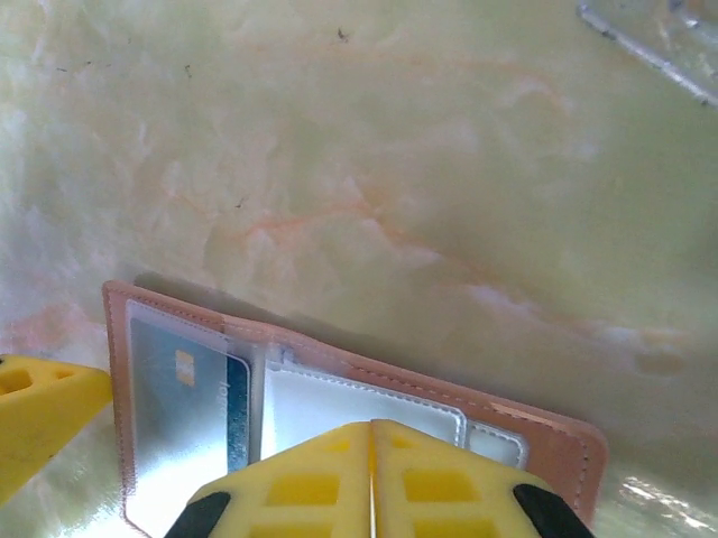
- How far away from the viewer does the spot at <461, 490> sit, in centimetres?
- 7.0 centimeters
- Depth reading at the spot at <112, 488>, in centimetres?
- 19.1 centimeters
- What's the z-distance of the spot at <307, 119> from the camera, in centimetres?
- 11.1 centimeters
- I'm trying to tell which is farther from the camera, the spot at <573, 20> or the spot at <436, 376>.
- the spot at <436, 376>
